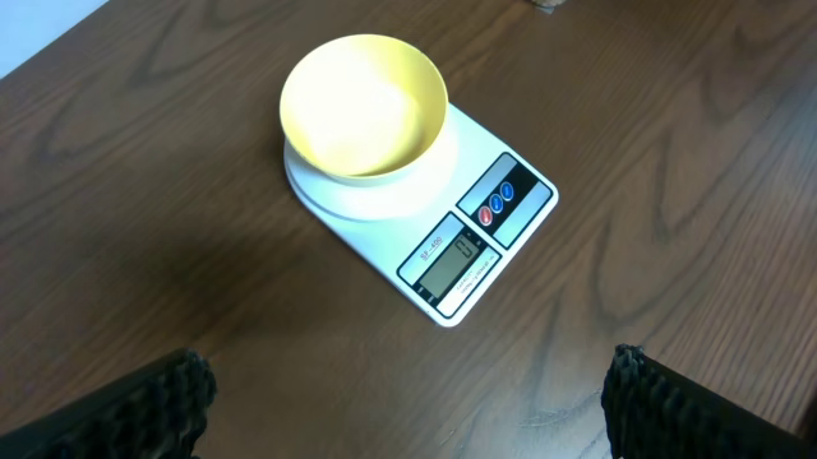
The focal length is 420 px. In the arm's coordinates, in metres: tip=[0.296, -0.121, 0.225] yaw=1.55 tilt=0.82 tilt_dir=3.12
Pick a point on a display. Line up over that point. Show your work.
Display: at (461, 253)
Going straight down, the gripper lands at: (410, 383)
Error right in the picture ≈ 0.039 m
Error up in the picture ≈ 0.096 m
Picture right, in the arm's axes = (cos(yaw), sin(yaw)) = (cos(1.55), sin(1.55)) = (0.021, 1.000)
Picture up, in the arm's axes = (-sin(yaw), cos(yaw)) = (-1.000, 0.021)
Move = error right · picture right + error up · picture up = 0.039 · (0.021, 1.000) + 0.096 · (-1.000, 0.021) = (-0.095, 0.041) m
New position = tip + move = (0.296, -0.121) + (-0.095, 0.041) = (0.201, -0.080) m
Length of the move = √((-0.095)² + 0.041²) = 0.103 m
Lined up before moving (within 0.02 m)? 0.103 ≥ 0.02, so no
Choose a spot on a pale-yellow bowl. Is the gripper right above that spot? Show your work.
Pale-yellow bowl: at (364, 96)
Going straight down, the gripper lands at: (410, 383)
Error right in the picture ≈ -0.040 m
Error up in the picture ≈ 0.217 m
Picture right, in the arm's axes = (cos(yaw), sin(yaw)) = (cos(1.55), sin(1.55)) = (0.021, 1.000)
Picture up, in the arm's axes = (-sin(yaw), cos(yaw)) = (-1.000, 0.021)
Move = error right · picture right + error up · picture up = -0.040 · (0.021, 1.000) + 0.217 · (-1.000, 0.021) = (-0.218, -0.035) m
New position = tip + move = (0.296, -0.121) + (-0.218, -0.035) = (0.078, -0.156) m
Length of the move = √((-0.218)² + (-0.035)²) = 0.221 m
Lined up (within 0.02 m)? 0.221 ≥ 0.02, so no
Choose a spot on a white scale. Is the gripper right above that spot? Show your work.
White scale: at (438, 225)
Going straight down, the gripper lands at: (410, 383)
Error right in the picture ≈ 0.021 m
Error up in the picture ≈ 0.117 m
Picture right, in the arm's axes = (cos(yaw), sin(yaw)) = (cos(1.55), sin(1.55)) = (0.021, 1.000)
Picture up, in the arm's axes = (-sin(yaw), cos(yaw)) = (-1.000, 0.021)
Move = error right · picture right + error up · picture up = 0.021 · (0.021, 1.000) + 0.117 · (-1.000, 0.021) = (-0.117, 0.023) m
New position = tip + move = (0.296, -0.121) + (-0.117, 0.023) = (0.179, -0.098) m
Length of the move = √((-0.117)² + 0.023²) = 0.119 m
Lined up (within 0.02 m)? 0.119 ≥ 0.02, so no
